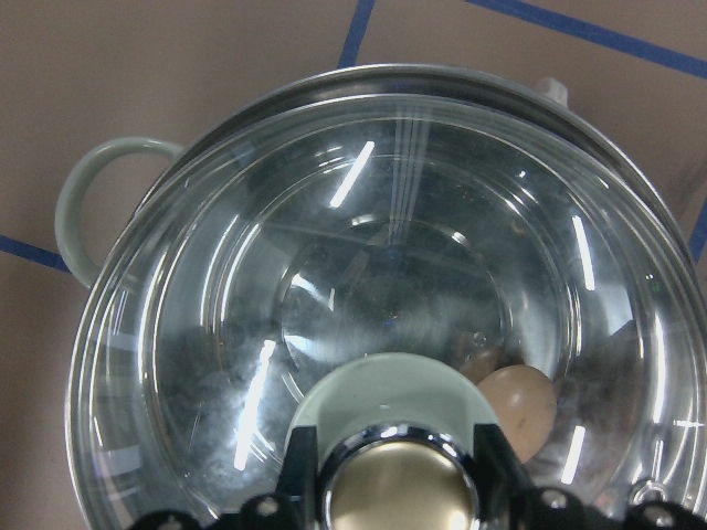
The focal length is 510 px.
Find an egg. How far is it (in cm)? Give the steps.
Pixel: (519, 392)
Edge pixels: (505, 368), (545, 440)
Size in pixels = sqrt((545 - 505)**2 + (440 - 368)**2) = 82 px
True size ~ 3.8 cm
Depth = focal length * true size / size in pixels = 510 * 3.8 / 82 = 23.6 cm
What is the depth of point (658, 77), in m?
0.309
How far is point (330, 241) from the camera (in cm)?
23.9
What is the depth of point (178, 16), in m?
0.319
